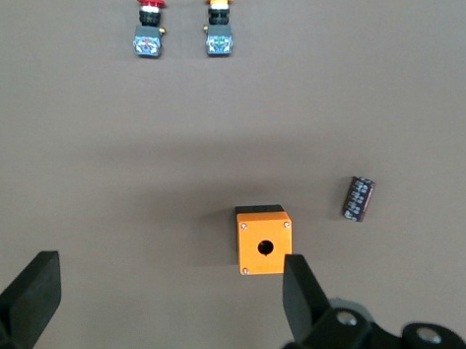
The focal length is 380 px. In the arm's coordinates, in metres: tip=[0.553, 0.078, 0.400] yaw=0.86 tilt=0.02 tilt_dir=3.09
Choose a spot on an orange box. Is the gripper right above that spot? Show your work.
Orange box: pixel (264, 226)
Going straight down, the gripper lands at: (194, 138)
Offset right in the image ≈ 0.096 m
Offset up in the image ≈ -0.116 m
Image right, in the arm's axes = (cos(yaw), sin(yaw)) = (cos(0.86), sin(0.86)) = (0.652, 0.758)
Image up, in the arm's axes = (-sin(yaw), cos(yaw)) = (-0.758, 0.652)
Move = offset right × image right + offset up × image up = 0.096 × (0.652, 0.758) + (-0.116) × (-0.758, 0.652) = (0.151, -0.003) m
New position = tip + move = (0.553, 0.078) + (0.151, -0.003) = (0.704, 0.075) m
Distance to move = √(0.151² + (-0.003)²) = 0.151 m
Lined up (within 0.02 m)? 0.151 ≥ 0.02, so no
